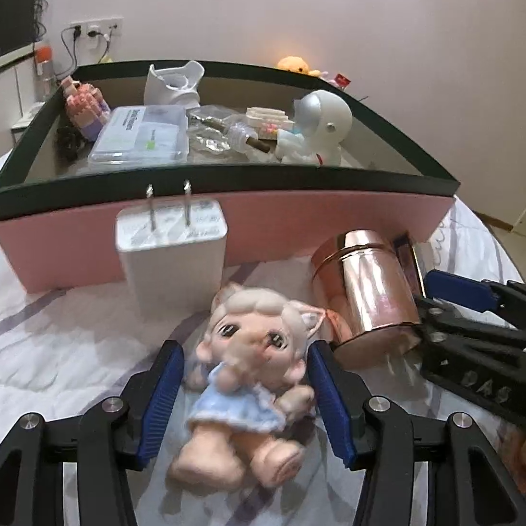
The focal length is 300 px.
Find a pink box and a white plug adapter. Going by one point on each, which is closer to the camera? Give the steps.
Pink box: pixel (298, 225), depth ~ 14.3 cm
White plug adapter: pixel (173, 263), depth ~ 10.4 cm
Comparison: 10.4 < 14.3
Answer: white plug adapter
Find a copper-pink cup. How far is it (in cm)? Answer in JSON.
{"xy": [370, 292], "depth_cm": 11.8}
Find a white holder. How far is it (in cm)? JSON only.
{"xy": [175, 83], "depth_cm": 23.7}
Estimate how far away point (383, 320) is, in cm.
11.0
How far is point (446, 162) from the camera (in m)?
1.525
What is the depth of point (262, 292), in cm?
10.9
